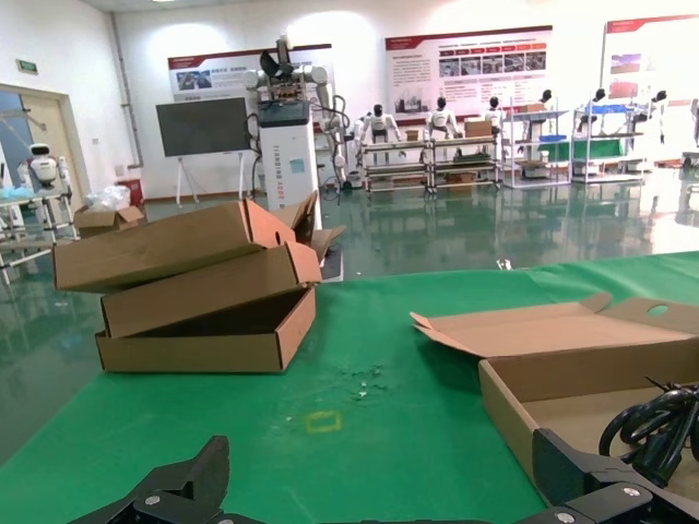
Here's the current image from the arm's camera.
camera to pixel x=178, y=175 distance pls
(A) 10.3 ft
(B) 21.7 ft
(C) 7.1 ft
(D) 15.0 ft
(B) 21.7 ft
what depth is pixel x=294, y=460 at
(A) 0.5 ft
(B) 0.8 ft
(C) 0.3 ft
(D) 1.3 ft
(D) 1.3 ft
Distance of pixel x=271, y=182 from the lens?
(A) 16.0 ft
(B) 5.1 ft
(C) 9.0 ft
(C) 9.0 ft
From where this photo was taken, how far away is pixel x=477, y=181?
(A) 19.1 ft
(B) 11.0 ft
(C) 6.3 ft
(A) 19.1 ft
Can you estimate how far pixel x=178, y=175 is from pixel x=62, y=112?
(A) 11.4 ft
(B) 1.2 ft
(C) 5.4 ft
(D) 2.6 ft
(C) 5.4 ft
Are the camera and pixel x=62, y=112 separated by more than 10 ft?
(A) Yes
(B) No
(A) Yes
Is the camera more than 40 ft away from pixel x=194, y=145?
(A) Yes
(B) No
(B) No
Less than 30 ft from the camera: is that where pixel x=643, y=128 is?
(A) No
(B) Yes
(B) Yes
